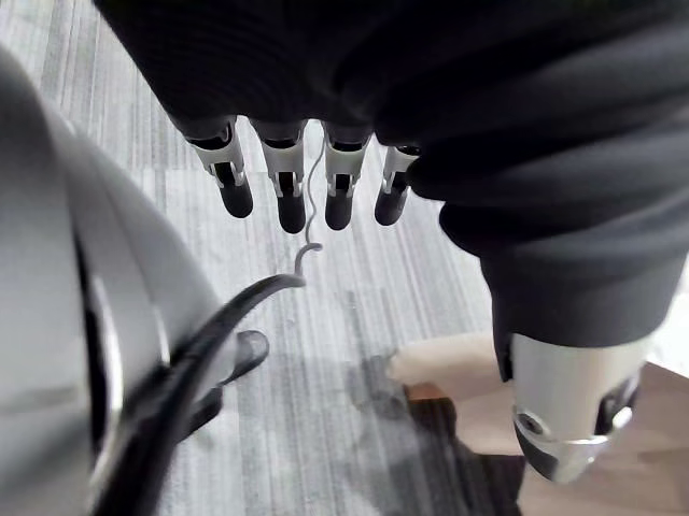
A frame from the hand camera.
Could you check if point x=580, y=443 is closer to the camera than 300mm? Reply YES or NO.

YES

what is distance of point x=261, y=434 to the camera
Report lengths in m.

0.537

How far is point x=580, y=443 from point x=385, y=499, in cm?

55.9

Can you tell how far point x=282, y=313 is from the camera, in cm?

61.1

